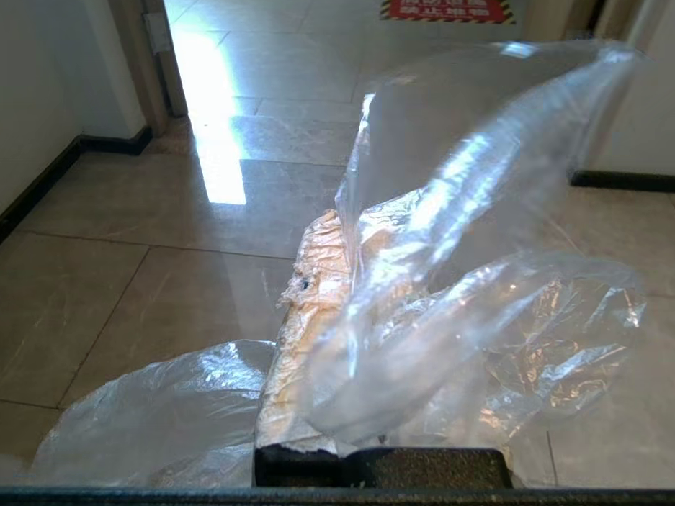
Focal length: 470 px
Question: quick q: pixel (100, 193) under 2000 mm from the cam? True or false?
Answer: true

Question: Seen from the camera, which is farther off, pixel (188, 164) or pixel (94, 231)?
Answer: Given pixel (188, 164) and pixel (94, 231), the farther one from the lens is pixel (188, 164).

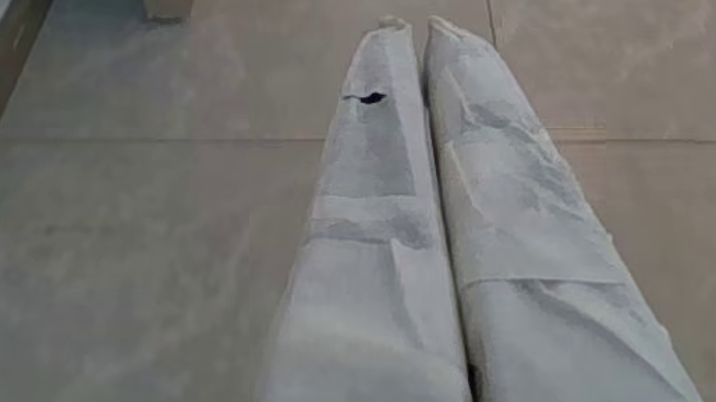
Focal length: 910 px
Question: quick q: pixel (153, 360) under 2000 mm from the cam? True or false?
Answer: true

